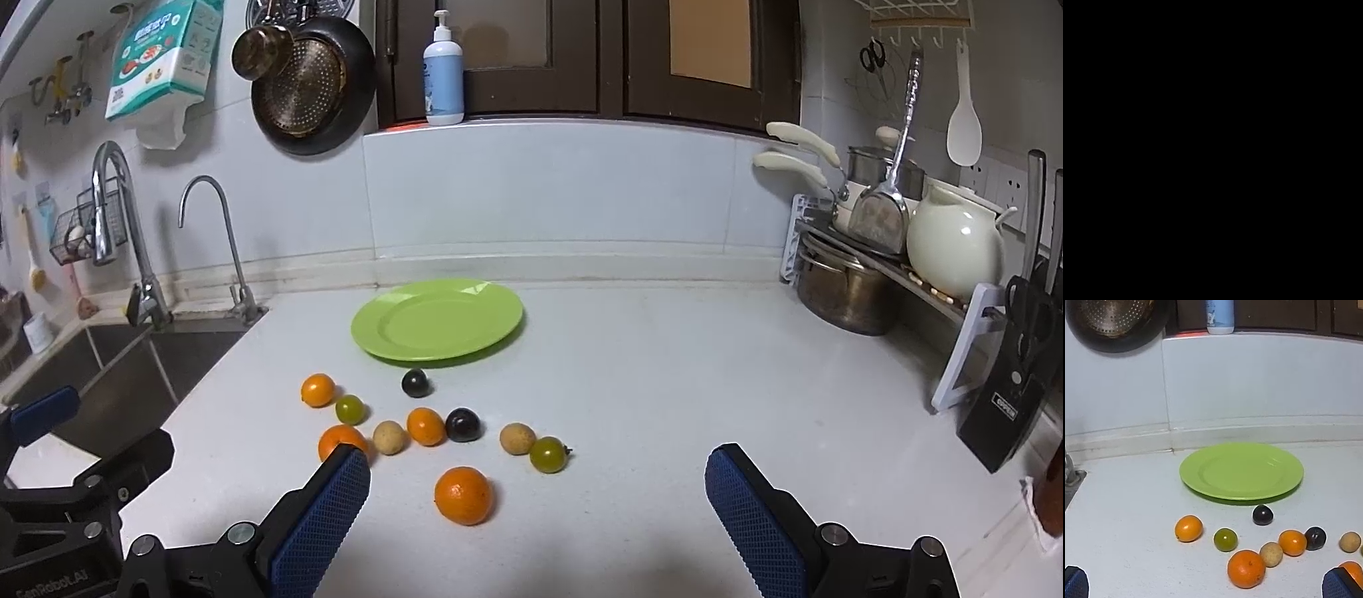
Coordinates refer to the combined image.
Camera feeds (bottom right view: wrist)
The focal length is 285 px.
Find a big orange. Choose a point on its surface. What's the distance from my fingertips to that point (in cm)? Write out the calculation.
Where the fingertips would meet: at (1204, 561), depth ~ 13.1 cm
Big orange: at (1246, 568), depth ~ 28.0 cm
Forward = object depth - fingertip depth = 28.0 - 13.1 = 14.9 cm
Right of the fingertips ~ 4.2 cm
Down from the fingertips ~ 4.8 cm
Distance = sqrt(forward**2 + right**2 + down**2) = sqrt(14.9**2 + 4.2**2 + 4.8**2) = 16.2 cm
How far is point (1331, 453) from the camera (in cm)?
58.4
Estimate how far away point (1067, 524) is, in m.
0.410
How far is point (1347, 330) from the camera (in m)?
0.579
